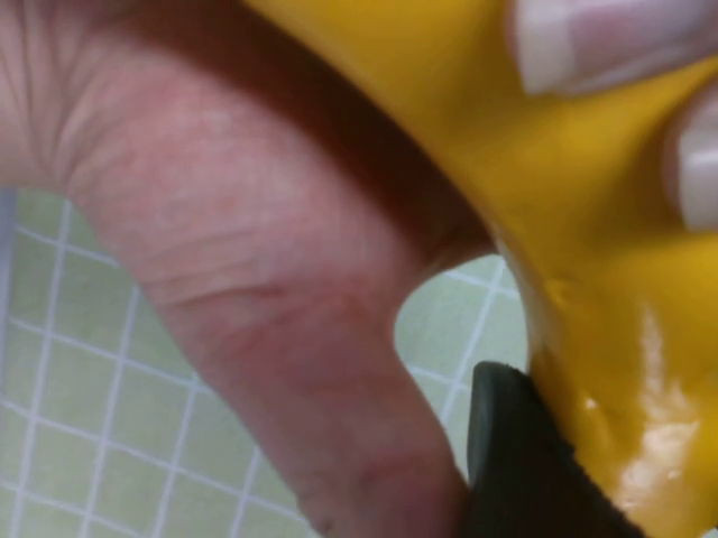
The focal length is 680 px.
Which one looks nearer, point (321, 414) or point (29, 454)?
point (321, 414)

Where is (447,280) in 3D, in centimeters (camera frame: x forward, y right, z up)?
(28.9, 3.9, 0.1)

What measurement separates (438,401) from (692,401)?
224 millimetres

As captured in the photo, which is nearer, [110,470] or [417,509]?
[417,509]

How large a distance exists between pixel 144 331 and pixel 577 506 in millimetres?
293

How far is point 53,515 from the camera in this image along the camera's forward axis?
37.9 cm

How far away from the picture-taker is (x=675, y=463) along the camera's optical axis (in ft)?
0.283

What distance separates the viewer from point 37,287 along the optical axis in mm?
339

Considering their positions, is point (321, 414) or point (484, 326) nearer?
point (321, 414)

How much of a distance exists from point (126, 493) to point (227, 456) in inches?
2.57

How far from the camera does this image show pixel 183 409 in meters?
0.340

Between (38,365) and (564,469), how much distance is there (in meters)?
0.332

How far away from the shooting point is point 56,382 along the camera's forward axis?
35.4 centimetres

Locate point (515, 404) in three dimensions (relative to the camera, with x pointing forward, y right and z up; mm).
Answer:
(96, 23, -17)

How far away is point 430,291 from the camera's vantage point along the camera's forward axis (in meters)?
0.293

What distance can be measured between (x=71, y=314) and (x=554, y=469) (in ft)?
1.015

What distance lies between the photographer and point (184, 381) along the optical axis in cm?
33.6

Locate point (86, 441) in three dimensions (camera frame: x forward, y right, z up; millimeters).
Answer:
(359, -140, -82)

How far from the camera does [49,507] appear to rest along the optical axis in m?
0.378

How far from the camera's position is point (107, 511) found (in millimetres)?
369

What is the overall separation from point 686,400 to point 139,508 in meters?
0.334
